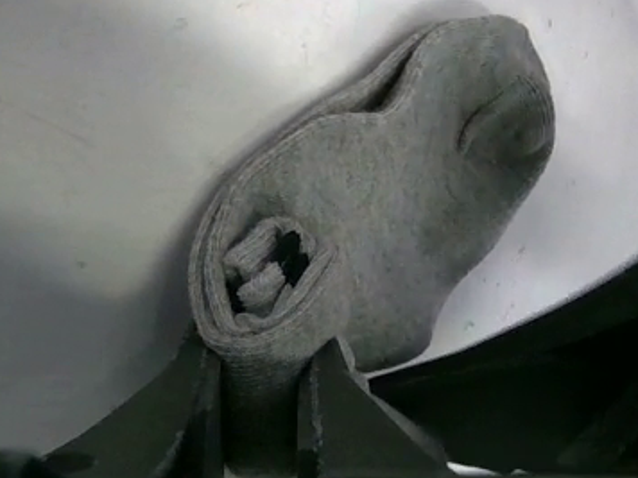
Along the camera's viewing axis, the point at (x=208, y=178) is 14.7 centimeters out.
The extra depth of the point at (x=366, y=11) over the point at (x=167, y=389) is 6.6 centimeters.
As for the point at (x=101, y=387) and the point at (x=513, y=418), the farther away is the point at (x=513, y=418).
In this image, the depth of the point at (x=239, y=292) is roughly 14.0 centimeters.
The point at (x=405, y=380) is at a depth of 17.1 centimeters.
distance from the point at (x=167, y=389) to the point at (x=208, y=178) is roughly 5.8 centimeters
